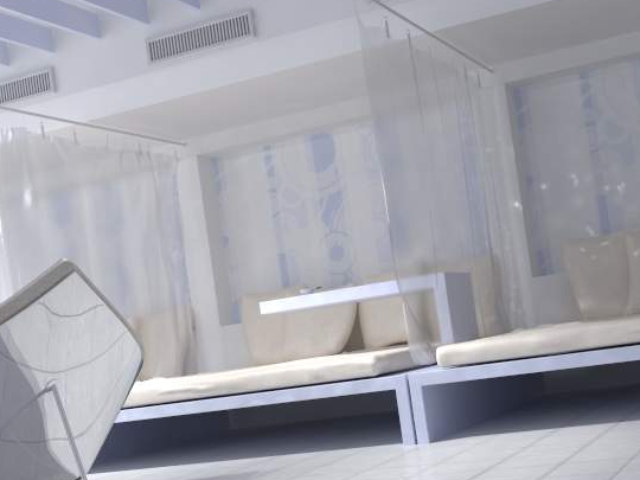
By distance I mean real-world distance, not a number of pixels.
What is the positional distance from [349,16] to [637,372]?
258 centimetres

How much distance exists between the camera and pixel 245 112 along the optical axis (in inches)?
266

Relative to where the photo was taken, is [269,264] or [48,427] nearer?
[48,427]

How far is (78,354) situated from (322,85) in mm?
3981

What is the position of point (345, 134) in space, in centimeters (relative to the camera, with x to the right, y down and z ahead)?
(17, -69, 704)

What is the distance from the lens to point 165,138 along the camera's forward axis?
284 inches

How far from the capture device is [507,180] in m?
6.33

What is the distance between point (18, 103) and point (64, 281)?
450 cm

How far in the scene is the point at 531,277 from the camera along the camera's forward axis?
624cm

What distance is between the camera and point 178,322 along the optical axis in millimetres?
6837

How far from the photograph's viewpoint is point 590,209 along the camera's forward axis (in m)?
6.30

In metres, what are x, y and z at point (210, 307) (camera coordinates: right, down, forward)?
(-0.75, 0.46, 7.23)

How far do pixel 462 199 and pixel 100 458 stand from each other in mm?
2464

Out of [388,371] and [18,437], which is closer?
[18,437]

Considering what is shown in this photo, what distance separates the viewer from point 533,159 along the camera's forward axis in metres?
6.46

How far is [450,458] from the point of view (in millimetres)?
3755

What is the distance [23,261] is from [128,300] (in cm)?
87

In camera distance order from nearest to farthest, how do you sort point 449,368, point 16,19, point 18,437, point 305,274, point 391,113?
point 18,437, point 449,368, point 391,113, point 16,19, point 305,274

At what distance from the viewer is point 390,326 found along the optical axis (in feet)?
21.1

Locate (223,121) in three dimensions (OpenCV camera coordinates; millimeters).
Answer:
(-620, -761, 6943)

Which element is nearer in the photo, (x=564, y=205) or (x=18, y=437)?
(x=18, y=437)

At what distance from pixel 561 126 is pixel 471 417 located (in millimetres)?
2284

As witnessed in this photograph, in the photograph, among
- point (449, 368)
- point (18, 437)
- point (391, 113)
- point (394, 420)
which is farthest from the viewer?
point (394, 420)
